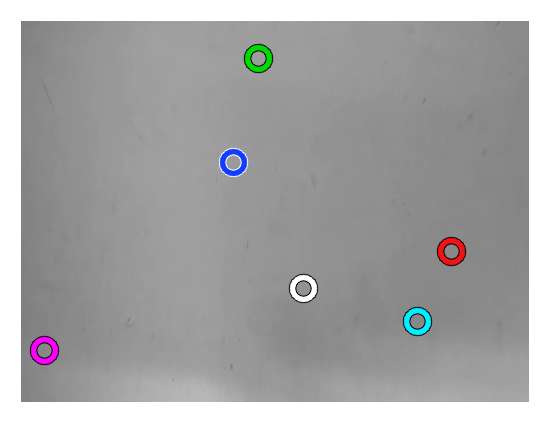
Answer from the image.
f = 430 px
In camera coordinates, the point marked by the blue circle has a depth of 14 cm.
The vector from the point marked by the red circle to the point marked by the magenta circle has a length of 14 cm.
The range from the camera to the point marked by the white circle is 14 cm.
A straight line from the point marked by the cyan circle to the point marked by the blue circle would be 8 cm long.
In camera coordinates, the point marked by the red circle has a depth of 15 cm.
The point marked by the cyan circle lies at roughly 15 cm from the camera.
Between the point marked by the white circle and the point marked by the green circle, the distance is 7 cm.
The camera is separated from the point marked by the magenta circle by 13 cm.
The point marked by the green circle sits 14 cm from the camera.
